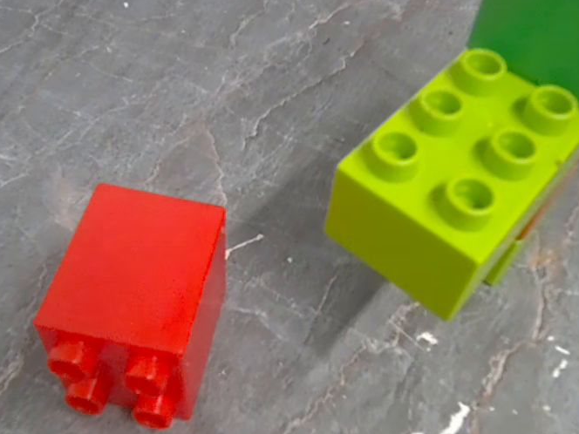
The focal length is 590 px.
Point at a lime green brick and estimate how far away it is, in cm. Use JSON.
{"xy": [447, 179], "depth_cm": 11.1}
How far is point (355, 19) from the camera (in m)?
0.238
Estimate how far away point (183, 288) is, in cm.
12.5
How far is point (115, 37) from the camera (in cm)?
22.3
